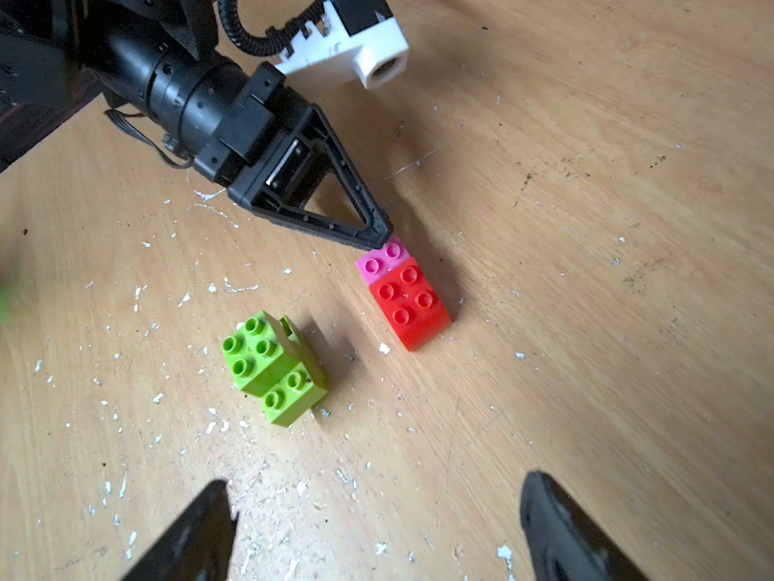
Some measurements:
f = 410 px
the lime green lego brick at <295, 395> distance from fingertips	137 millimetres
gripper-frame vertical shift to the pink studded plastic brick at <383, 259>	21 millimetres down
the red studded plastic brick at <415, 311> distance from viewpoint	238 millimetres
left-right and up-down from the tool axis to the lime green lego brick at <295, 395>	40 millimetres left, 72 millimetres down
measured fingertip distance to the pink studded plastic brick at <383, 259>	167 millimetres
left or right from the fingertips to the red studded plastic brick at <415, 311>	right
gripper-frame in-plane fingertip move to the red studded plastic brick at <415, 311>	28 millimetres right, 40 millimetres down
